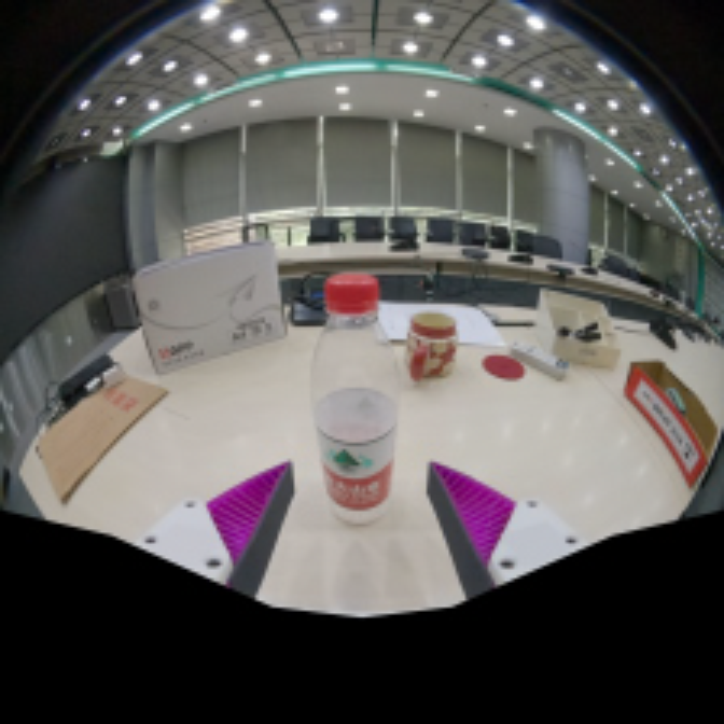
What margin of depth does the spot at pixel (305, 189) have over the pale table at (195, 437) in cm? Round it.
390
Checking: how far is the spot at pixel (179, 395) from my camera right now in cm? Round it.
43
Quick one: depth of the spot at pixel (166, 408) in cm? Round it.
40
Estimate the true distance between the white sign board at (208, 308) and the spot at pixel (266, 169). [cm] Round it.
491
